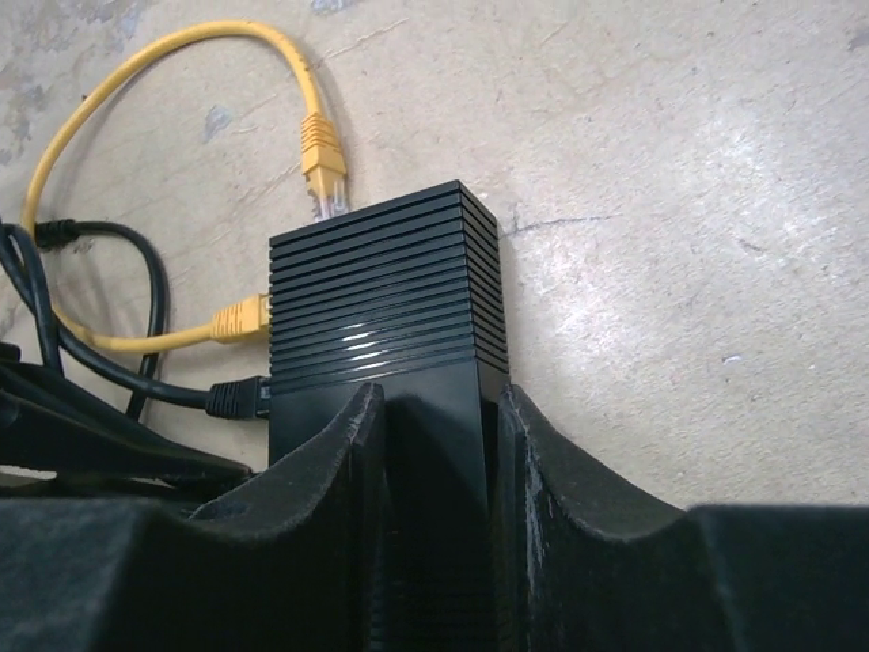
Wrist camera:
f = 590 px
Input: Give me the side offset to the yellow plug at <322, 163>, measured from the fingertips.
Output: I'd say 4.1 cm to the left.
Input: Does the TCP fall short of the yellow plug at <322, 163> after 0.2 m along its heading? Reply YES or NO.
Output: NO
